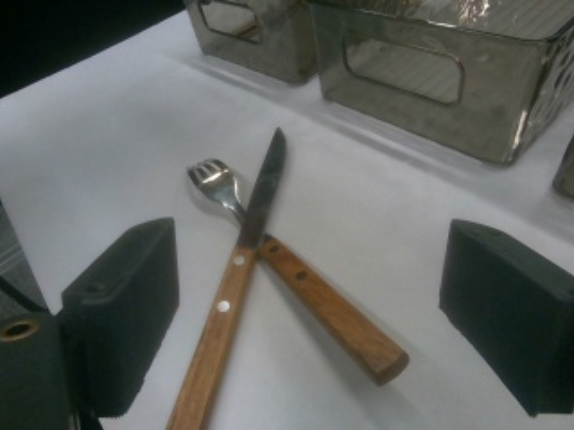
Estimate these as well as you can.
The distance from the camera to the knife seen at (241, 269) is 202 mm.
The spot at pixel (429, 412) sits 154 mm from the camera.
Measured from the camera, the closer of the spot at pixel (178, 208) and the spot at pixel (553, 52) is the spot at pixel (553, 52).
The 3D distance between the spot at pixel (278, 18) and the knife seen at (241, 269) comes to 199 mm.
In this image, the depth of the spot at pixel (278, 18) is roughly 292 mm.
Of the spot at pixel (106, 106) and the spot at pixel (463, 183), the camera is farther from the spot at pixel (106, 106).
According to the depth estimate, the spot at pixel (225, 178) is 246 mm from the camera.
